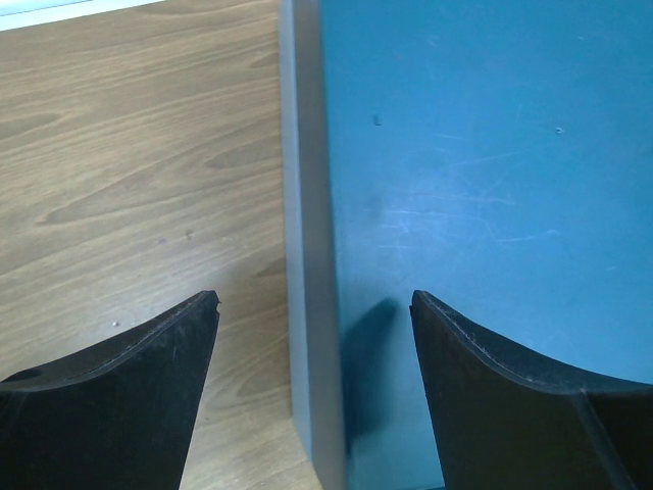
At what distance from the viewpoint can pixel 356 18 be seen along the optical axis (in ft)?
0.570

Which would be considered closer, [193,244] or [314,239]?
[314,239]

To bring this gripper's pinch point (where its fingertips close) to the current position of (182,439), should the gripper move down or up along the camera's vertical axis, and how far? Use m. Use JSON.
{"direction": "down", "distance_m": 0.036}

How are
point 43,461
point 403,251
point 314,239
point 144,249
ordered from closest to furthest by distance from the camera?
point 43,461
point 403,251
point 314,239
point 144,249

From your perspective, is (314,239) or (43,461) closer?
(43,461)

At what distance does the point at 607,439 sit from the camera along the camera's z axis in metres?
0.051

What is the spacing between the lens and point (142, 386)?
0.089m

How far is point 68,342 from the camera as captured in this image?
27.5cm

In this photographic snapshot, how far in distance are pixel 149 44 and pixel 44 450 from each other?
333 millimetres

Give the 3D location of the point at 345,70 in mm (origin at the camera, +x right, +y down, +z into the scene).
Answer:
(7, -76, 170)

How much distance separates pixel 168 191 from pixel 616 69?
0.955 feet

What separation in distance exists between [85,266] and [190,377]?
0.212m

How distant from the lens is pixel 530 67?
19.1cm

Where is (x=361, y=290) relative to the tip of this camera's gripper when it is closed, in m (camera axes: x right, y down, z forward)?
(0.019, -0.003, 0.010)

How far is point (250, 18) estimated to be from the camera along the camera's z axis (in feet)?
1.093

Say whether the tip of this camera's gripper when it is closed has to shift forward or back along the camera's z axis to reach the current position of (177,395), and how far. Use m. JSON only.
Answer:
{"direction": "back", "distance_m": 0.039}

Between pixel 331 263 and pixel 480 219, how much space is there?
0.227 ft

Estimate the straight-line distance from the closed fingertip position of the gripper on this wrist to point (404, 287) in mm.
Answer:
40

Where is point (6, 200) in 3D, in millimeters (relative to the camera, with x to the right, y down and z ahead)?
(-227, -35, 277)

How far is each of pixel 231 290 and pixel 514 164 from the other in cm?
21.1

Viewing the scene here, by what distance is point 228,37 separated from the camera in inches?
12.87

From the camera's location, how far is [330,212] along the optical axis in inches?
6.38

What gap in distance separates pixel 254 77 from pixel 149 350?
28.8 centimetres

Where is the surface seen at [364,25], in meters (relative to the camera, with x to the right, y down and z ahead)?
(0.016, -0.099, 0.174)

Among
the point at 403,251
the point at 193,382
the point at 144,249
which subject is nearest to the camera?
the point at 193,382

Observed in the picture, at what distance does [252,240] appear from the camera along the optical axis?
311mm

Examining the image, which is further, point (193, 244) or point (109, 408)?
point (193, 244)
